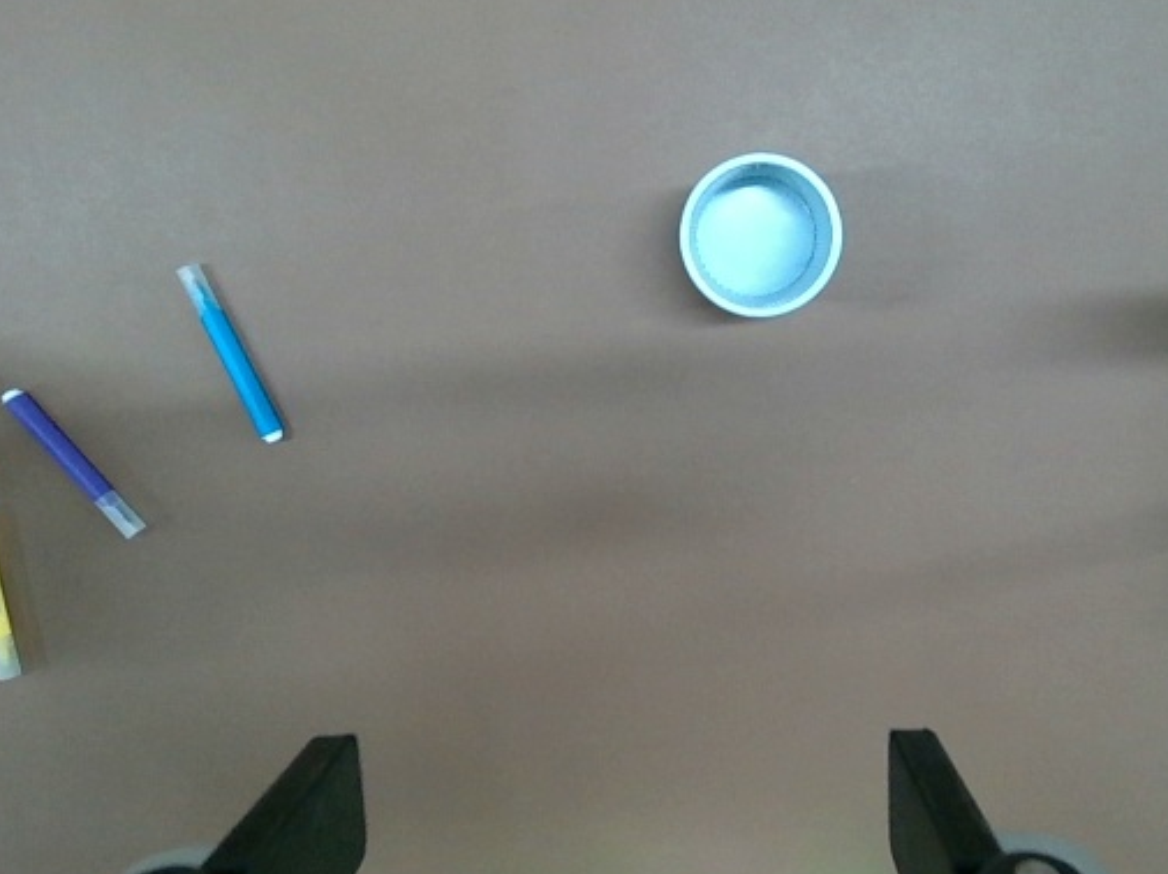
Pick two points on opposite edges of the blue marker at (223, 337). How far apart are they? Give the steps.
Real size ~ 13.2 cm
Edge pixels: (187, 267), (276, 440)
Apparent size = sqrt((276 - 187)**2 + (440 - 267)**2) = 195 px
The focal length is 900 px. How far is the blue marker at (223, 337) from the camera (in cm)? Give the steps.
Distance = focal length * real size / apparent size = 900 * 13.2 / 195 = 60.9 cm
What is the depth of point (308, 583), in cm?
66.2
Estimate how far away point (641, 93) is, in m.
0.574
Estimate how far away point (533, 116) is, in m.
0.580
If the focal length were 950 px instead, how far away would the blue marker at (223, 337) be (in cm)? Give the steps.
Distance = focal length * real size / apparent size = 950 * 13.2 / 195 = 64.3 cm
